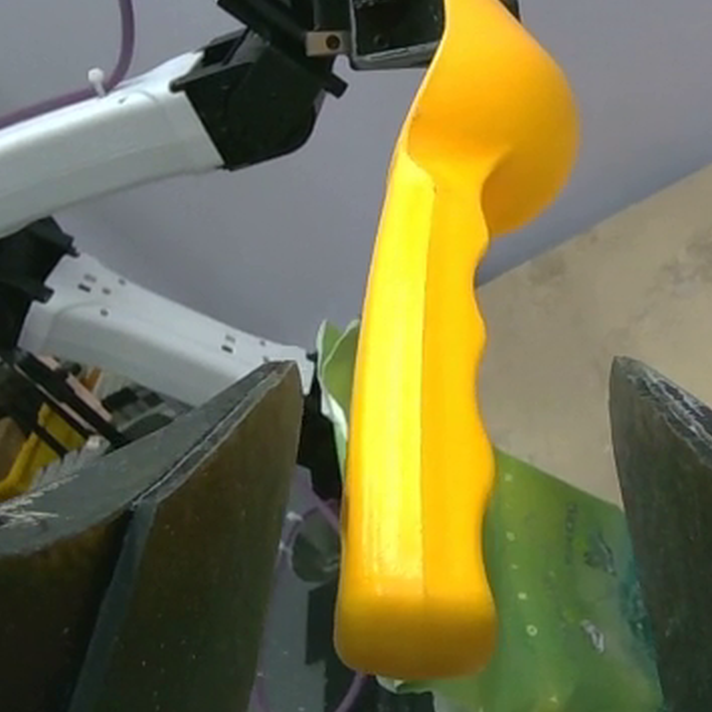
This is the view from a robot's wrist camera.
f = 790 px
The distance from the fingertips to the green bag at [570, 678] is 0.19 metres.
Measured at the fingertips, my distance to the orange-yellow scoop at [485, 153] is 0.06 metres.
